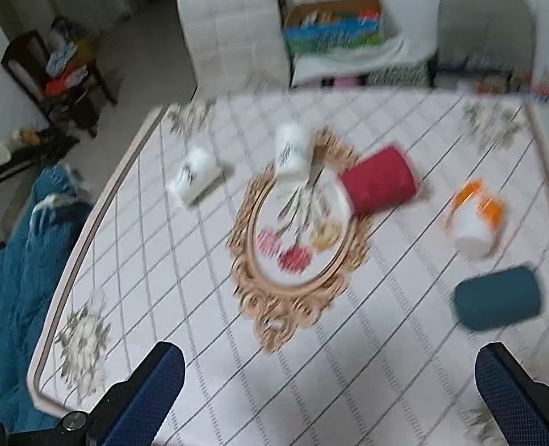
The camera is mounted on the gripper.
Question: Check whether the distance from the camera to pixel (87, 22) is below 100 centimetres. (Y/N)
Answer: N

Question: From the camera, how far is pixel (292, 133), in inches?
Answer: Approximately 21.8 inches.

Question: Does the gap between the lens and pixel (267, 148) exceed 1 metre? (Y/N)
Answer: N

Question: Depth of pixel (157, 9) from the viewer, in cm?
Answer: Around 386.3 centimetres.

